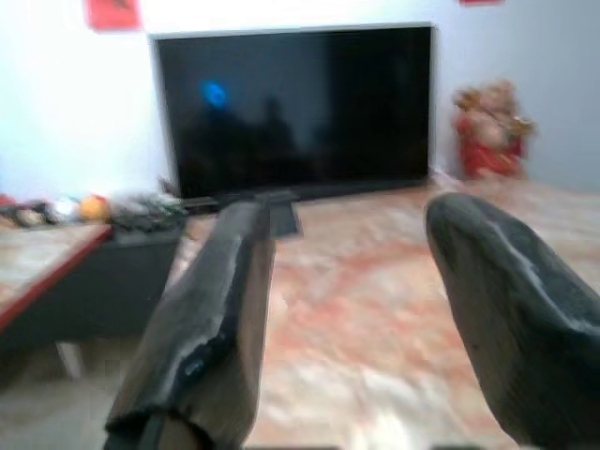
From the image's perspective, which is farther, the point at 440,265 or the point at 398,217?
the point at 398,217

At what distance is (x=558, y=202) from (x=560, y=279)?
3.437ft

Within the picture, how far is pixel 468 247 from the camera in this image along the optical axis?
7.9 cm

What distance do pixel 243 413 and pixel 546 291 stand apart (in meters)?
0.058

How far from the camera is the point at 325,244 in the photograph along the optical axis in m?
0.714

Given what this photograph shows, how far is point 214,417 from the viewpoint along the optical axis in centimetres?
6.5

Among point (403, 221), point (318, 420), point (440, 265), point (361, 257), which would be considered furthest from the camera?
point (403, 221)

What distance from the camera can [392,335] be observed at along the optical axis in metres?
0.410

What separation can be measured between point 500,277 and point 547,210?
0.967m

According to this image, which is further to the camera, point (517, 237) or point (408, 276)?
point (408, 276)

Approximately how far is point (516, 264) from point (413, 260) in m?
0.564

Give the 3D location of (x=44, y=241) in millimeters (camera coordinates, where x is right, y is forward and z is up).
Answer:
(-588, 854, -46)

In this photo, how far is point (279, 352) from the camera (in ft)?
1.290

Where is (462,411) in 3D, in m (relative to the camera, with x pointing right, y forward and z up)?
(0.128, 0.302, -0.152)

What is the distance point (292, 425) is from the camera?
0.299 metres

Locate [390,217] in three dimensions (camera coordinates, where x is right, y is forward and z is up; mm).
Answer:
(201, 862, 7)

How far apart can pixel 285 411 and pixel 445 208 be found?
27.8 centimetres

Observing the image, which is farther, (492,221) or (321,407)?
(321,407)

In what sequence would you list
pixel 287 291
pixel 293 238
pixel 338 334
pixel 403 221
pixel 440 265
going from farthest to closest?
pixel 403 221, pixel 293 238, pixel 287 291, pixel 338 334, pixel 440 265

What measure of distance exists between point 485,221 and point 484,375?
0.103 feet

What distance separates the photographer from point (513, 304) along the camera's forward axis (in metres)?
0.064

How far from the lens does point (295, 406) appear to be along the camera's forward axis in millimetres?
318

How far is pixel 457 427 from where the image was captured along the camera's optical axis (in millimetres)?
287
